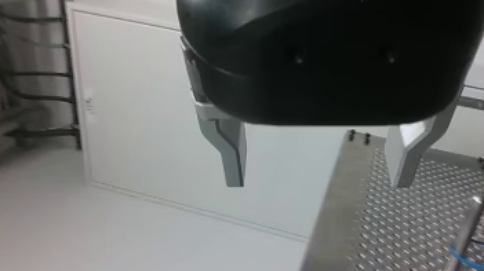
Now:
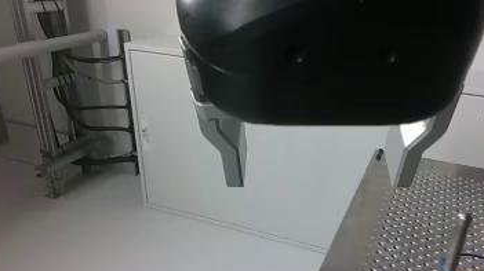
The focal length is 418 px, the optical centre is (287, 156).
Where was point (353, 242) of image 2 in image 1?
[337, 226]
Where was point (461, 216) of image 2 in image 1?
[476, 199]
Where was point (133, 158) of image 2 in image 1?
[74, 132]
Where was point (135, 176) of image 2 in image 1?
[77, 151]
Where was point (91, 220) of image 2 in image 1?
[27, 198]
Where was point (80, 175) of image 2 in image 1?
[13, 148]
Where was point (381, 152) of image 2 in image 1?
[353, 132]
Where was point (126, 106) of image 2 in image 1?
[66, 74]
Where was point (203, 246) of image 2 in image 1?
[153, 227]
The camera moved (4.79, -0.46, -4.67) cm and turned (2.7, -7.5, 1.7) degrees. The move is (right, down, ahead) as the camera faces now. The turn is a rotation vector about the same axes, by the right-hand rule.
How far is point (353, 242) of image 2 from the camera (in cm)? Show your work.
Same point in image 1: (337, 226)
Lens distortion: small
Without the rotation = (337, 226) rotated by (-2.7, 7.5, -1.7) degrees = (397, 246)
Shift in x = 397 - 353 = 44 px
Pixels from centre = 397 - 287 = 110 px
Depth = (focal length * move right - pixels from centre * move ahead) / shift = (418 * 4.79 - 110 * (-4.67)) / 44 = (2002.22 - (-513.7)) / 44 = 2515.92 / 44 = 57.2 cm
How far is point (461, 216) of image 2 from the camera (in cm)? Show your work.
Same point in image 1: (476, 199)
Lens distortion: small
Without the rotation = (476, 199) rotated by (-2.7, 7.5, -1.7) degrees = (550, 216)
Shift in x = 550 - 461 = 89 px
Pixels from centre = 550 - 287 = 263 px
Depth = (focal length * move right - pixels from centre * move ahead) / shift = (418 * 4.79 - 263 * (-4.67)) / 89 = (2002.22 - (-1228.21)) / 89 = 3230.43 / 89 = 36.3 cm
